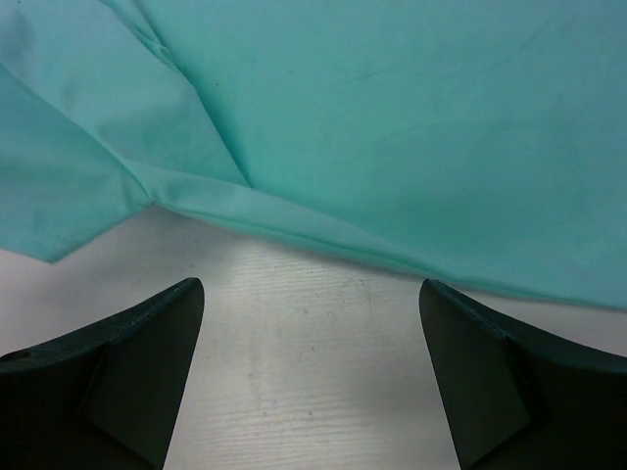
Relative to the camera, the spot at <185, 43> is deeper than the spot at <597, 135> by 7.9 cm.
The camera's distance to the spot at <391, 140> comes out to 28.4 cm.
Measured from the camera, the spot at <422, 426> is 24.7 cm away.
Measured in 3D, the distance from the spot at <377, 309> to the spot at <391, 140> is 12.3 cm.
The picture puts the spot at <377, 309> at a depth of 26.6 cm.
